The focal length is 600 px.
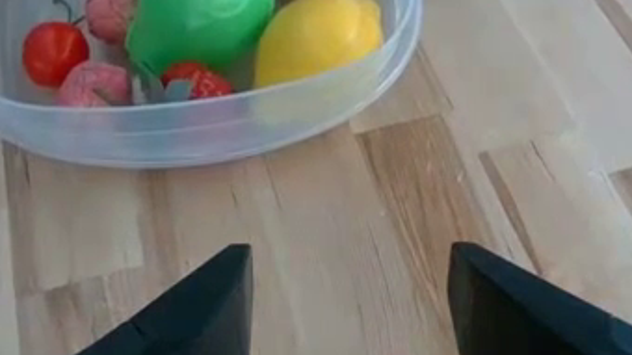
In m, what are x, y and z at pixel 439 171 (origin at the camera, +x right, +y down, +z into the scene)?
(0.047, -0.002, 0.233)

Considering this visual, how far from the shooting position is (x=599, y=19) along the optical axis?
27.5 cm

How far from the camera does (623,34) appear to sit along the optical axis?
27.2 cm

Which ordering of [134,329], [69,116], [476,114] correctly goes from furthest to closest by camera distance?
[476,114]
[69,116]
[134,329]

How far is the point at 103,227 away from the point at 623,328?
0.590 feet

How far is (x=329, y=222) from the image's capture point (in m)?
0.220

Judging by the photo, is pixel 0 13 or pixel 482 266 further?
pixel 0 13

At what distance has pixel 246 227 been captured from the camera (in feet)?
0.711

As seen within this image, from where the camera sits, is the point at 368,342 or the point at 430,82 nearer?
the point at 368,342

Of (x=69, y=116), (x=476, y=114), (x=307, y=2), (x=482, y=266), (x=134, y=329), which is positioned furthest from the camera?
(x=476, y=114)

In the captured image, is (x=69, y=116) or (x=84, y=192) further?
(x=84, y=192)

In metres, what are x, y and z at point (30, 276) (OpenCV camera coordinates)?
(-0.098, 0.034, 0.203)

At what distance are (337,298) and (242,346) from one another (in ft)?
0.378

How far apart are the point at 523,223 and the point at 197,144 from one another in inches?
4.78

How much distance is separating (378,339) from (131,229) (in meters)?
0.094

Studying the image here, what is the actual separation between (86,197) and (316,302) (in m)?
0.092

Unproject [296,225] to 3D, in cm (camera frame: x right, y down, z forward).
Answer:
(-0.7, 1.7, 21.8)

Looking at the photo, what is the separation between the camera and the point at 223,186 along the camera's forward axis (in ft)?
0.734

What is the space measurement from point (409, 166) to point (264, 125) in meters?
0.062

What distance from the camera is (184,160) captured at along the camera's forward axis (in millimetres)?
208

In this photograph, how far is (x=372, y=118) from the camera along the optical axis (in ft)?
0.794

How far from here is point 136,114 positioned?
0.631ft

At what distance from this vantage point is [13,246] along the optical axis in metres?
0.208
